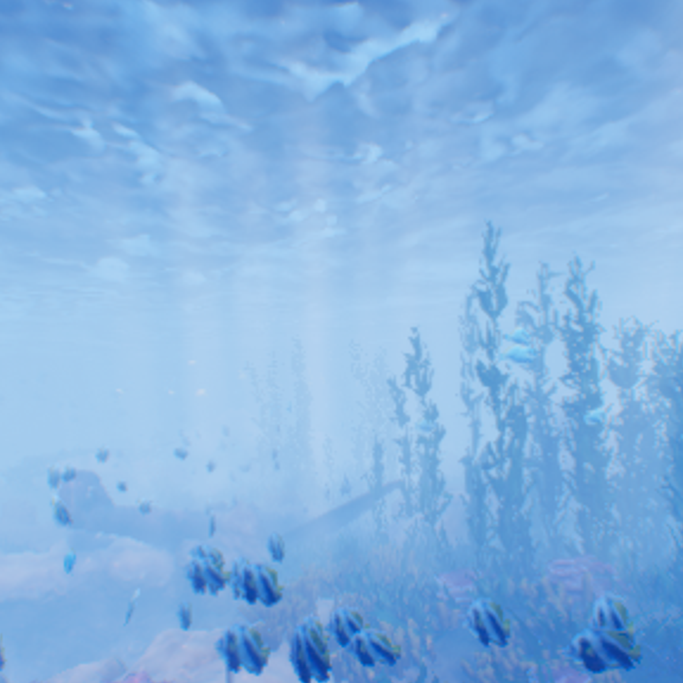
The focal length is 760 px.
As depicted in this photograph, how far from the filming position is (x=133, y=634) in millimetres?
24257

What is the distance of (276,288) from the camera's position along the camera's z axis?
47621 mm

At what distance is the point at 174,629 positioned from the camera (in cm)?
1561

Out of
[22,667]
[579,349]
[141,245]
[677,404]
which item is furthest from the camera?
[141,245]

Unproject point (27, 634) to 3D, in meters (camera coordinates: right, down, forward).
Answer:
(-9.74, 9.16, 24.00)

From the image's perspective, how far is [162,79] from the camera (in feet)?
58.3

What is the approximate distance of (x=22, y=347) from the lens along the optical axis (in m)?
76.1

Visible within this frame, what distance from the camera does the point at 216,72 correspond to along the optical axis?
57.5ft

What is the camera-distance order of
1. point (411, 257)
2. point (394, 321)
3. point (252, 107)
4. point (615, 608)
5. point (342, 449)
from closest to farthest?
point (615, 608) < point (252, 107) < point (411, 257) < point (342, 449) < point (394, 321)

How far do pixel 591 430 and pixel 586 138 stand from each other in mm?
10908

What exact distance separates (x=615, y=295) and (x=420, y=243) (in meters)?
28.1

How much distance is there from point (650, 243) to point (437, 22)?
27214mm

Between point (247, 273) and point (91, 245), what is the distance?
1023cm

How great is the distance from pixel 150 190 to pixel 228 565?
1275cm

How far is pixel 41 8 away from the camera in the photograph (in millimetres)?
14625

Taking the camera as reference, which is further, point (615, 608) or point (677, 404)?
point (677, 404)

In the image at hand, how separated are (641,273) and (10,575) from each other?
4047 cm

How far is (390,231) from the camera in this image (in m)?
33.7

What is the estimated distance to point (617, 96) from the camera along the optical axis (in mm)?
19627

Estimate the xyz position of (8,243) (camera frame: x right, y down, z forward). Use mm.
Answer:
(-13985, -4128, 32928)

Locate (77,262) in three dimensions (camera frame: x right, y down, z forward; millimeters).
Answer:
(-12623, -3791, 37329)
